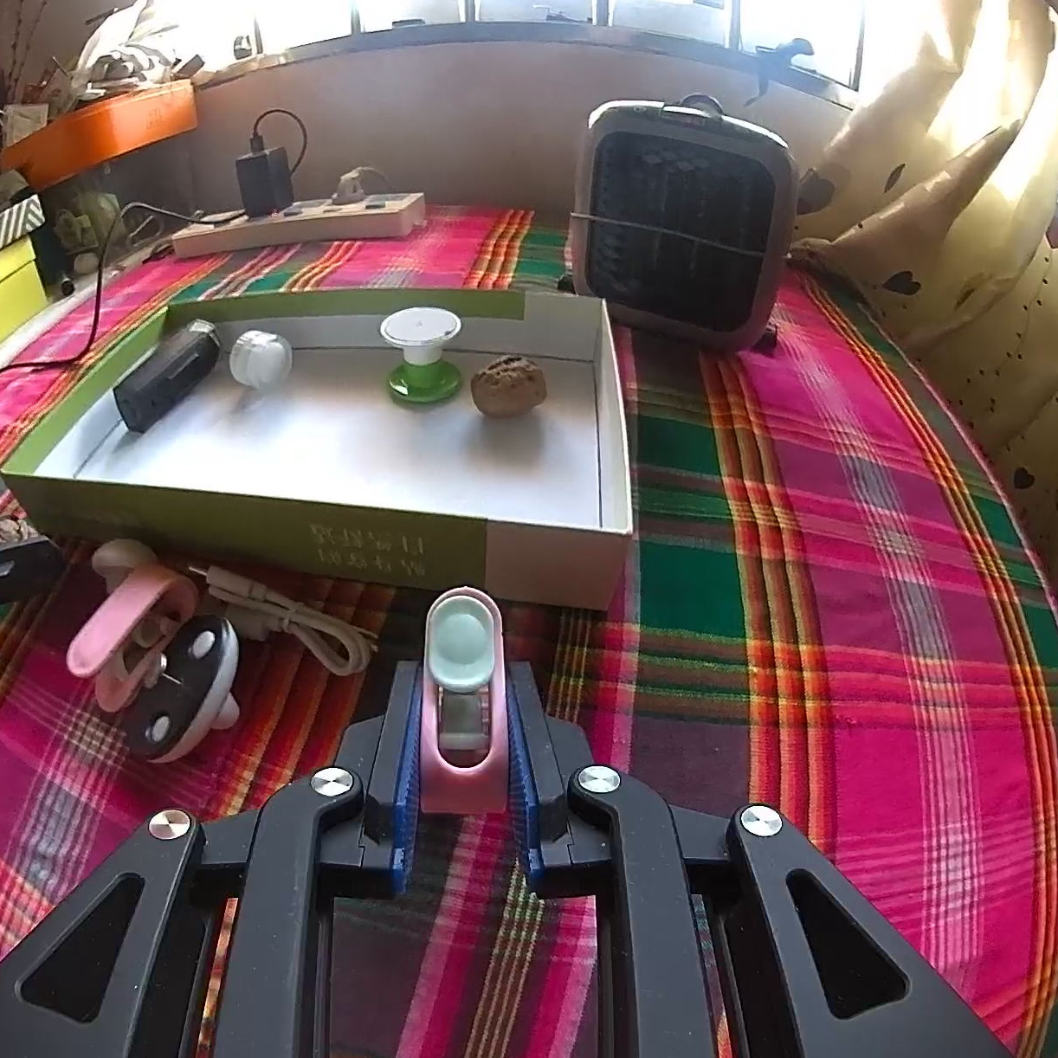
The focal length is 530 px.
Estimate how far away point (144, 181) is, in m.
0.468
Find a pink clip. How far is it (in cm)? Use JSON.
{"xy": [462, 782], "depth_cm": 9.7}
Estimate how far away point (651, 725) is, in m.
0.134
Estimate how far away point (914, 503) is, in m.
0.185
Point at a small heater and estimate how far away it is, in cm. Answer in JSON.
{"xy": [684, 192], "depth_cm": 20.3}
